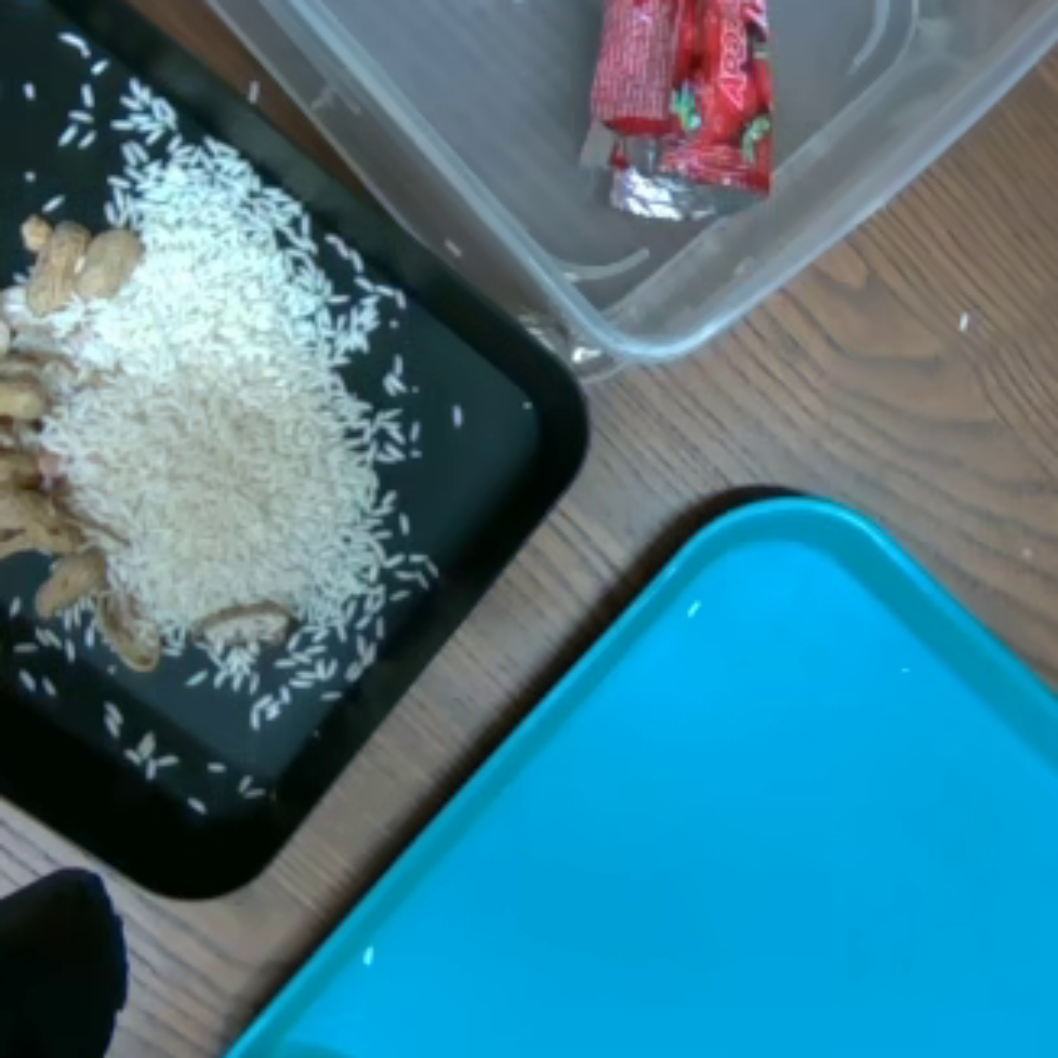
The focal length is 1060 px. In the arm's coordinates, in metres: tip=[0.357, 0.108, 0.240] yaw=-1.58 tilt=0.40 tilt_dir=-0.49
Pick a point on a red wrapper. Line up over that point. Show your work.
Red wrapper: pixel (683, 79)
Where the gripper would land: (477, 596)
Gap right in the picture ≈ 0.051 m
Gap up in the picture ≈ 0.138 m
Picture right, in the arm's axes = (cos(yaw), sin(yaw)) = (cos(-1.58), sin(-1.58)) = (-0.009, -1.000)
Picture up, in the arm's axes = (-sin(yaw), cos(yaw)) = (1.000, -0.009)
Move = gap right × picture right + gap up × picture up = 0.051 × (-0.009, -1.000) + 0.138 × (1.000, -0.009) = (0.138, -0.052) m
New position = tip + move = (0.357, 0.108) + (0.138, -0.052) = (0.495, 0.056) m
Distance to move = √(0.138² + (-0.052)²) = 0.147 m
Lined up already (within 0.02 m)? 0.147 ≥ 0.02, so no
